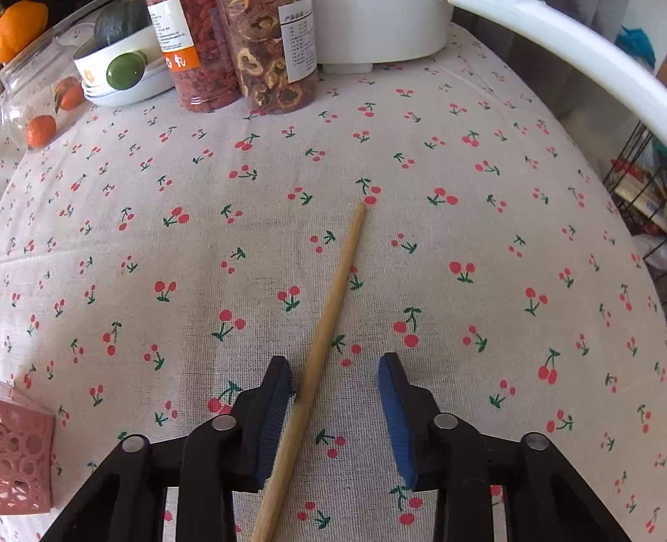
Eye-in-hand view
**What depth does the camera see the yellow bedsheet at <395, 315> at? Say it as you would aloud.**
not in the image

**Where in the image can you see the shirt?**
no shirt in this image

